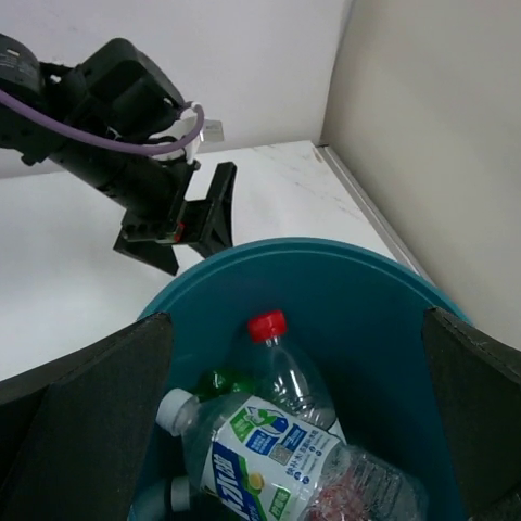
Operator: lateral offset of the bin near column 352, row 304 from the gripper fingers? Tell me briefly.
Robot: Looks like 3.9 cm to the right.
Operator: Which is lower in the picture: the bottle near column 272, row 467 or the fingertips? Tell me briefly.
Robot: The bottle near column 272, row 467 is lower in the picture.
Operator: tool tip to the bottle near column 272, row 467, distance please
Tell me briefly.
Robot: About 16.1 cm from the bottle near column 272, row 467.
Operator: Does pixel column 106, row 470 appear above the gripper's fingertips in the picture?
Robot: No.
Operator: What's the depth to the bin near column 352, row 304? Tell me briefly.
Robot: The depth is 35.8 cm.
